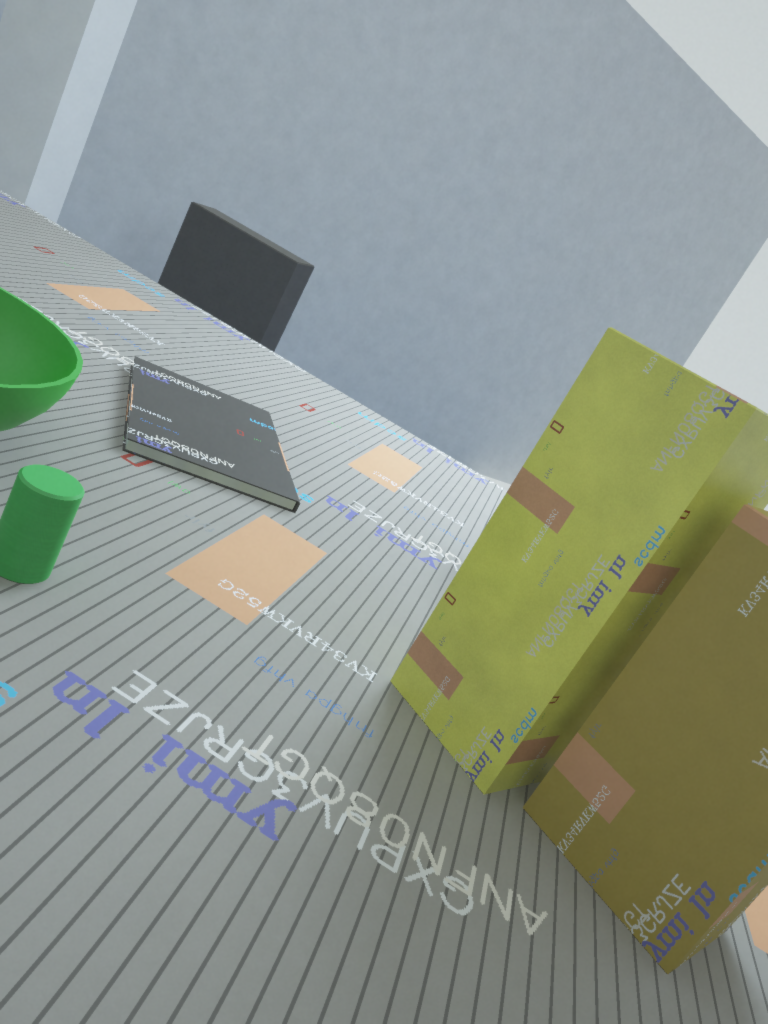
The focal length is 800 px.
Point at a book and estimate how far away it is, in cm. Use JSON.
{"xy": [206, 435], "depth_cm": 56.6}
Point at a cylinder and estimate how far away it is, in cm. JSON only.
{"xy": [37, 522], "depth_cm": 32.0}
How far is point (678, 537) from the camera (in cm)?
32.6
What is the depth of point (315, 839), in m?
0.288
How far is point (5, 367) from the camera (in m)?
0.458
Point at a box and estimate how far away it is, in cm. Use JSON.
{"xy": [582, 559], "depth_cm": 34.3}
